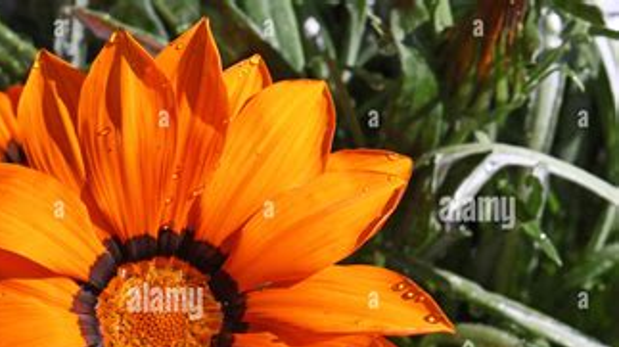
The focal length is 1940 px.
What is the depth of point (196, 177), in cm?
27.8
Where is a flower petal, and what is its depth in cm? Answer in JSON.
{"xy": [194, 114], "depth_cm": 27.2}
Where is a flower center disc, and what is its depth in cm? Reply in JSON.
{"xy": [160, 317], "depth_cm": 28.7}
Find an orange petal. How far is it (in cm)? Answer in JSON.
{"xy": [127, 137], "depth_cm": 27.3}
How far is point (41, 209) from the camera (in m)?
0.27
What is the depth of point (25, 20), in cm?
36.8
